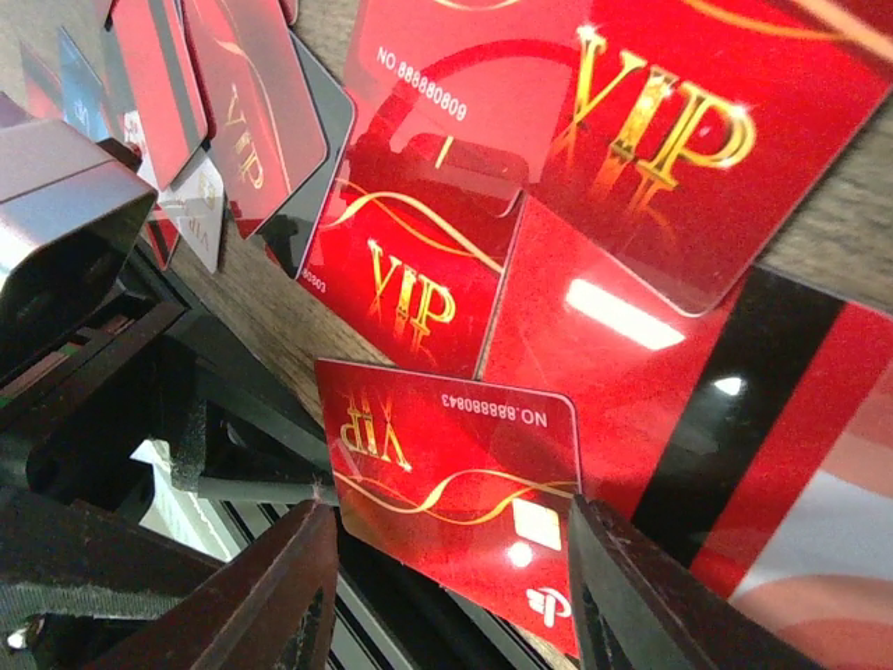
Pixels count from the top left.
Query: Depth to the red VIP card near x=454, y=471, please.
(1) 12.0 cm
(2) 24.2 cm
(3) 3.0 cm
(4) 6.0 cm
Result: 1
